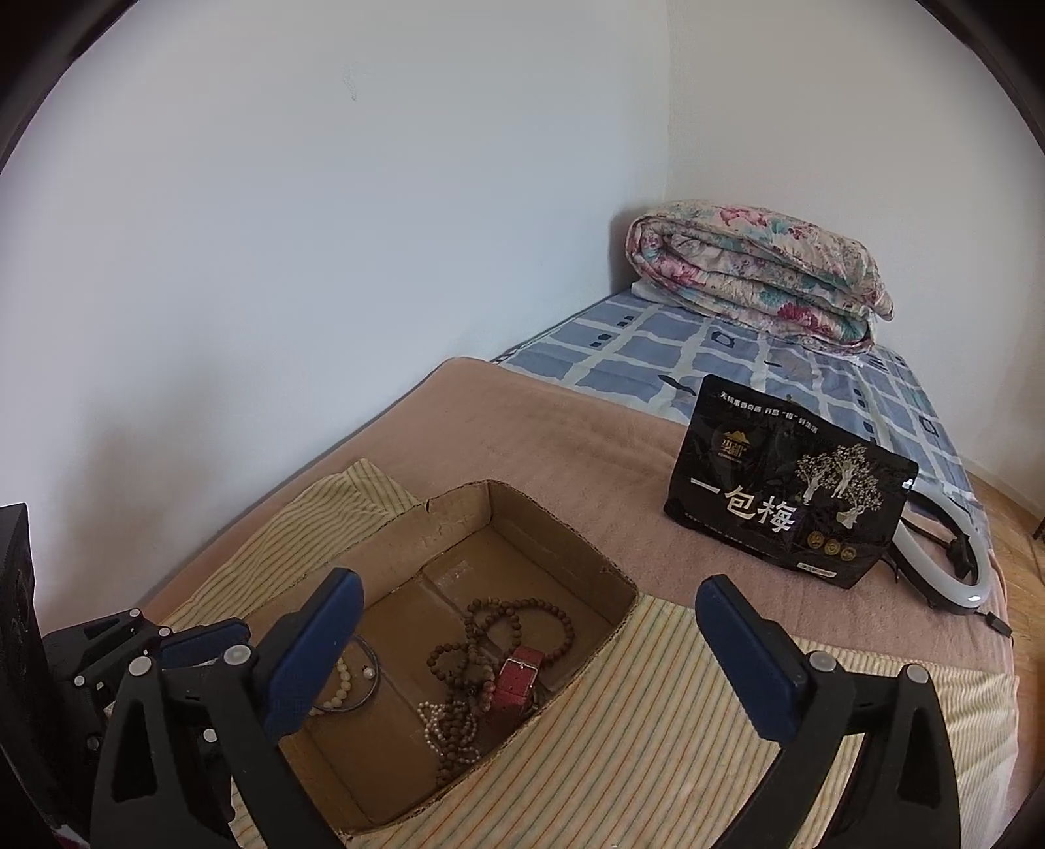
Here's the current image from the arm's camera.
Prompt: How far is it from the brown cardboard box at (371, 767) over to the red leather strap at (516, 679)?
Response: Around 12.7cm, point to point.

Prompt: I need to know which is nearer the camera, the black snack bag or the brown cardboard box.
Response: The brown cardboard box is closer.

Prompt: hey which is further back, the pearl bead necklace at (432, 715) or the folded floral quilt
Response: I'd go with the folded floral quilt.

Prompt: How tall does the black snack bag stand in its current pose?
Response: It's 13.7cm tall.

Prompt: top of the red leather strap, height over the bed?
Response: It reaches 5.6cm.

